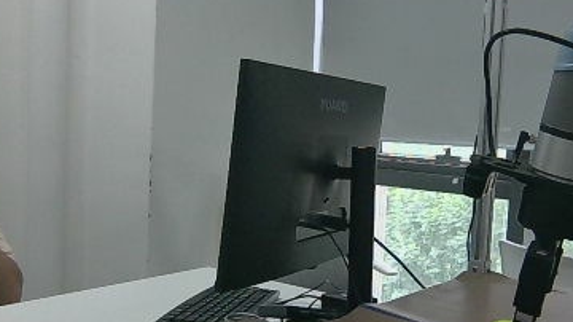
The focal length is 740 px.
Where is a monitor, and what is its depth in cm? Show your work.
Pixel: (298, 211)
Opposite edges: (295, 272), (317, 74)
Apparent size = √((317 − 295)² + (272 − 74)²) = 199 px
Actual size ≈ 31.2 cm
Depth = focal length × actual size / apparent size = 740 × 31.2 / 199 = 116.0 cm
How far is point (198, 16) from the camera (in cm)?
245.0
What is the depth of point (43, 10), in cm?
240.4
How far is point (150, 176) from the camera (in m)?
2.320
